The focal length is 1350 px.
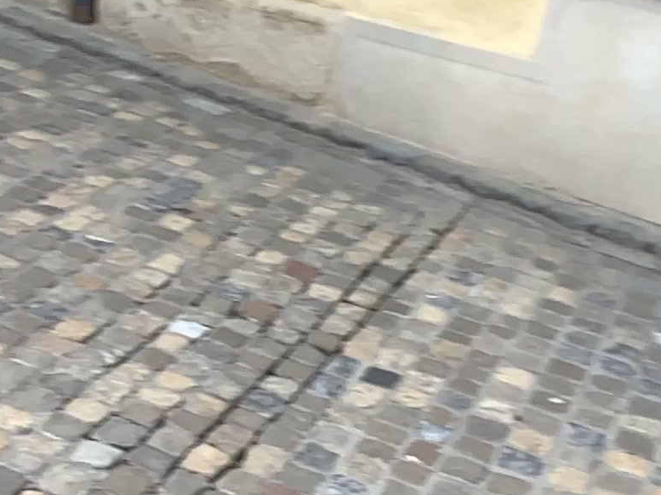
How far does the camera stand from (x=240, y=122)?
459 centimetres

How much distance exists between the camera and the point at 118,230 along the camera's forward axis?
351 cm

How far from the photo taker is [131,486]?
2.45m

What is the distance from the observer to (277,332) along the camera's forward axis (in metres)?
3.17

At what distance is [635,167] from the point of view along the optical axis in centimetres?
430

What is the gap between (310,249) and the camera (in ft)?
12.0

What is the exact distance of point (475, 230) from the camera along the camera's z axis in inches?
161

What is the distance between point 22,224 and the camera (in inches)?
135

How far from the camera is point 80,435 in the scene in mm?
2571
